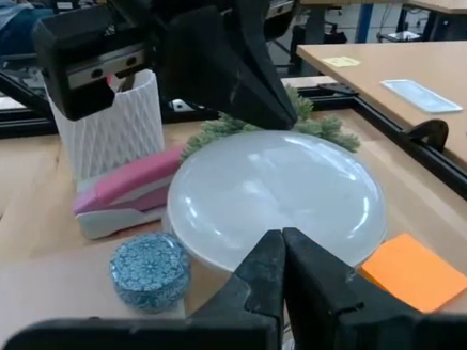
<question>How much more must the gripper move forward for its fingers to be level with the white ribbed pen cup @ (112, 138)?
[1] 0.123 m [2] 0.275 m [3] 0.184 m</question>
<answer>[2] 0.275 m</answer>
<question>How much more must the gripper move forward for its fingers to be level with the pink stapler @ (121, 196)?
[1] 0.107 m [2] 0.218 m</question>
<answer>[2] 0.218 m</answer>
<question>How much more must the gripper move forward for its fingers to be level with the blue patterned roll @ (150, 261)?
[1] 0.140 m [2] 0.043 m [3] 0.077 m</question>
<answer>[1] 0.140 m</answer>
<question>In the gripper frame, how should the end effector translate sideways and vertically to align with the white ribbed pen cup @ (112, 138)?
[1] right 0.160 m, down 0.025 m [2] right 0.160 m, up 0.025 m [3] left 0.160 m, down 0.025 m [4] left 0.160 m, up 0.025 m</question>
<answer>[3] left 0.160 m, down 0.025 m</answer>
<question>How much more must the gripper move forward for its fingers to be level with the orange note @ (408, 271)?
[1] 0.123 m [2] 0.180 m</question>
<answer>[2] 0.180 m</answer>
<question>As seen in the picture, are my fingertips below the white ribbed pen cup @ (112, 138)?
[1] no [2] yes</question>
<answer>[2] yes</answer>
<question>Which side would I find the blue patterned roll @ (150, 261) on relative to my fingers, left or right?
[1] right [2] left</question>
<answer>[2] left</answer>
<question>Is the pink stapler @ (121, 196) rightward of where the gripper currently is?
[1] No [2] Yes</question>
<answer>[1] No</answer>
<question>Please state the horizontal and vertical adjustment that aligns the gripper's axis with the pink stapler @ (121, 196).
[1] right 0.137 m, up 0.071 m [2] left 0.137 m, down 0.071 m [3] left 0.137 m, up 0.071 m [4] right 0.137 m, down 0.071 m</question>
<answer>[2] left 0.137 m, down 0.071 m</answer>
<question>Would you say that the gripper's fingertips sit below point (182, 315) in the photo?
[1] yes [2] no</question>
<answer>[2] no</answer>
